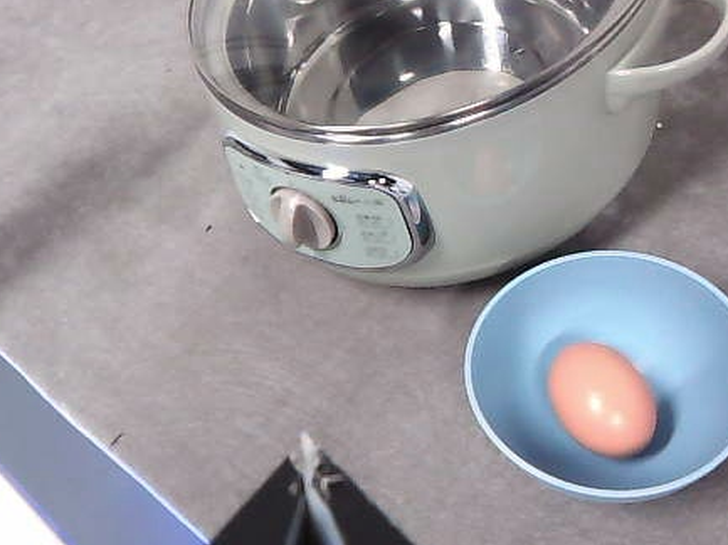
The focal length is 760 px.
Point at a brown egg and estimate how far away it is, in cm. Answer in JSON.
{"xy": [601, 399], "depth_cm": 34.4}
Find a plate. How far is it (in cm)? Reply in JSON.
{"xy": [515, 332], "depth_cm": 37.3}
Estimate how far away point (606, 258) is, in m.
0.359
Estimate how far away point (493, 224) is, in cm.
36.9
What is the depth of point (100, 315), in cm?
50.6
